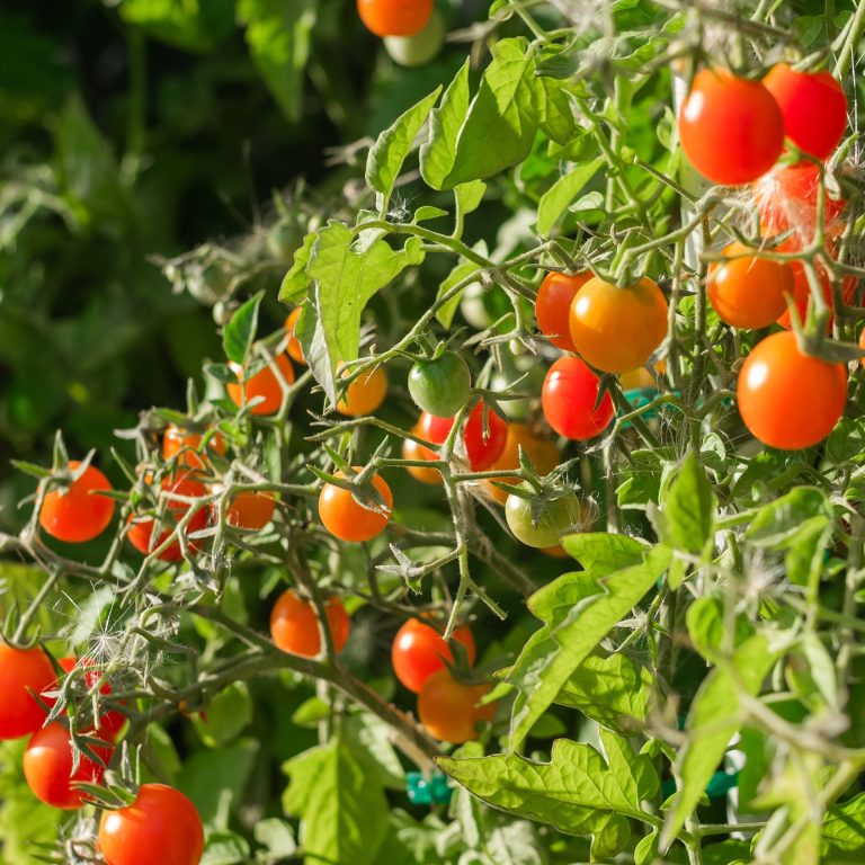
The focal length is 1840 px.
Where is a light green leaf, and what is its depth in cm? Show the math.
Location: (573, 630)
Endpoints: (510, 736), (657, 546)
Size in the image = √((657 − 510)² + (736 − 546)²) = 240 px
Actual size ≈ 6.0 cm
Distance = focal length × actual size / size in the image = 1840 × 6.0 / 240 = 46.0 cm
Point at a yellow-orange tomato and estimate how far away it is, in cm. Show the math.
Location: (617, 323)
Endpoints: (571, 338), (666, 308)
Size in the image = √((666 − 571)² + (338 − 308)²) = 100 px
Actual size ≈ 2.7 cm
Distance = focal length × actual size / size in the image = 1840 × 2.7 / 100 = 49.7 cm
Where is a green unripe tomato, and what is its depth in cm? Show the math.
Location: (546, 519)
Endpoints: (508, 522), (586, 516)
Size in the image = √((586 − 508)² + (522 − 516)²) = 78 px
Actual size ≈ 2.3 cm
Distance = focal length × actual size / size in the image = 1840 × 2.3 / 78 = 54.3 cm
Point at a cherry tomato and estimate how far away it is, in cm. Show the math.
Location: (790, 394)
Endpoints: (751, 349), (826, 436)
Size in the image = √((826 − 751)² + (436 − 349)²) = 115 px
Actual size ≈ 2.8 cm
Distance = focal length × actual size / size in the image = 1840 × 2.8 / 115 = 44.8 cm
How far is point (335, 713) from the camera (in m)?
0.694
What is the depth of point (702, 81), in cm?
45.1
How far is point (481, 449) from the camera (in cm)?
57.3
